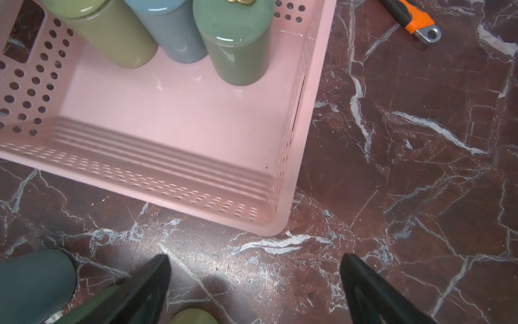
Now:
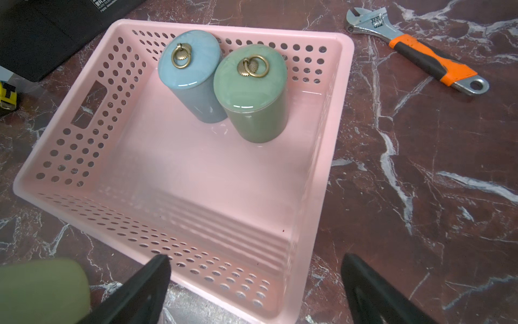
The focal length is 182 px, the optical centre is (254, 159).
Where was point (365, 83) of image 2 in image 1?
[342, 26]
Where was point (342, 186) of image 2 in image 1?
[317, 126]
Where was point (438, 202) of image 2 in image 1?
[390, 136]
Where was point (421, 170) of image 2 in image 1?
[381, 111]
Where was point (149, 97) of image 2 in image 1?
hidden
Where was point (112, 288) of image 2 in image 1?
[99, 234]
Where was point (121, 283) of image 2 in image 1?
[108, 230]
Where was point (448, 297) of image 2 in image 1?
[388, 205]
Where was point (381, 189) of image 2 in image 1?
[349, 127]
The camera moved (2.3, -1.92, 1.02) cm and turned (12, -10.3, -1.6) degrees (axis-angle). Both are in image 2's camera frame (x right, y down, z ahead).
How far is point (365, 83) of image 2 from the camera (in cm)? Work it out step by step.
Match in image 1: (342, 26)
Lens distortion: small, but non-square pixels can throw off triangulation
Depth ≈ 25.7 cm
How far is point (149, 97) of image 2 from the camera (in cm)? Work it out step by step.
Match in image 1: hidden, so can't triangulate
Depth ≈ 32.4 cm
